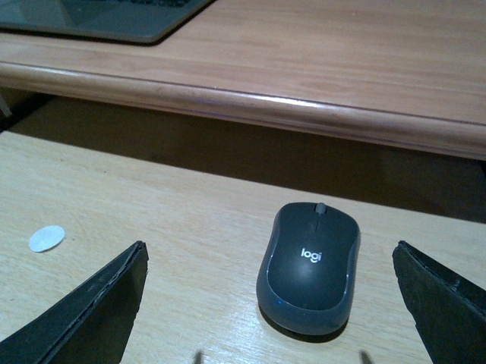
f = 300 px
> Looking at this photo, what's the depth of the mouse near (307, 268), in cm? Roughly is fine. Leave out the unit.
17
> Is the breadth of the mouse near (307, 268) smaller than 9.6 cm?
Yep.
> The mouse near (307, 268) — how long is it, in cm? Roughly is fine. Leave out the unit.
8
